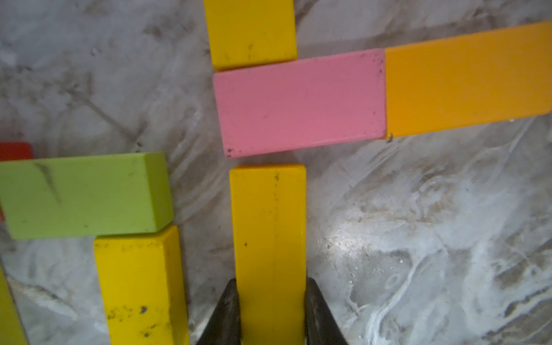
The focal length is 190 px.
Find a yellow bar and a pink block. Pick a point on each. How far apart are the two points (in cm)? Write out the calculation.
Yellow bar: pixel (267, 188), depth ≈ 7.3 cm
Pink block: pixel (311, 102), depth ≈ 6.8 cm
Difference across the image ≈ 3.3 cm
Depth difference = 7.3 - 6.8 = 0.5 cm
Distance = √(difference across the image² + depth difference²) = √(3.3² + 0.5²) = 3.3 cm
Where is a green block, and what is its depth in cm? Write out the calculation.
Location: (93, 195)
Edge pixels: (83, 157), (88, 236)
Span in the image = √((88 - 83)² + (236 - 157)²) = 79 px
Real span ≈ 3.0 cm
Distance from the camera = focal length · real span / span in the image = 190 · 3.0 / 79 = 7.2 cm
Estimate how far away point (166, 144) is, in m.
0.086
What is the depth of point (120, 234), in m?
0.081
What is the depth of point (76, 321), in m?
0.101
